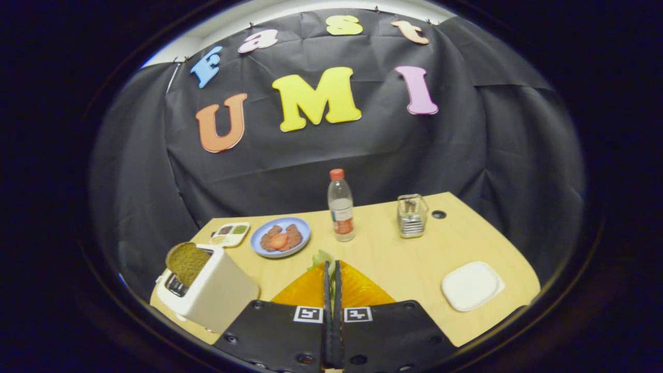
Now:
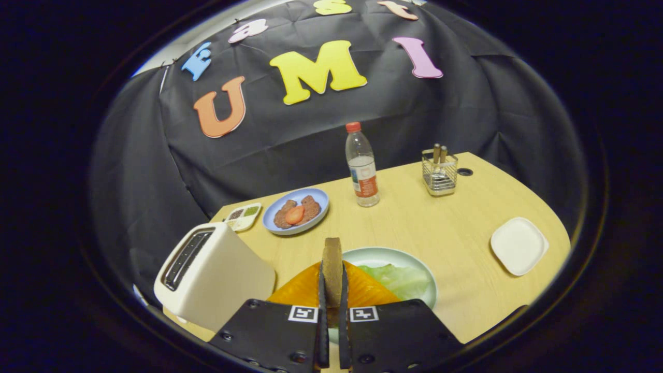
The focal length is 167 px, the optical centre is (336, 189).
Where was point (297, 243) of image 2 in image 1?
[279, 266]
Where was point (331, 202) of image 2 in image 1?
[311, 234]
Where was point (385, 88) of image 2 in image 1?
[377, 124]
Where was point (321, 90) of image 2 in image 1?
[316, 120]
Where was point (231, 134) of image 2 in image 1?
[227, 152]
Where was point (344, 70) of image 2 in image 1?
[341, 101]
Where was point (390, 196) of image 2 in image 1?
[364, 234]
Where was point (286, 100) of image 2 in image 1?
[282, 127]
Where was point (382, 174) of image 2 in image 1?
[361, 211]
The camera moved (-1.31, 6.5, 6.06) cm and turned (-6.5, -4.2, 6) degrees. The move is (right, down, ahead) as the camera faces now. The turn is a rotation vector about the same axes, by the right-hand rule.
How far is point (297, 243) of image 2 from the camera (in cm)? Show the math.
Match in image 1: (279, 266)
Lens distortion: too large to triangulate
Depth ≈ 37.6 cm
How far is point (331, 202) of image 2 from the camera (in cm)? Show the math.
Match in image 1: (311, 234)
Lens distortion: too large to triangulate
Depth ≈ 51.2 cm
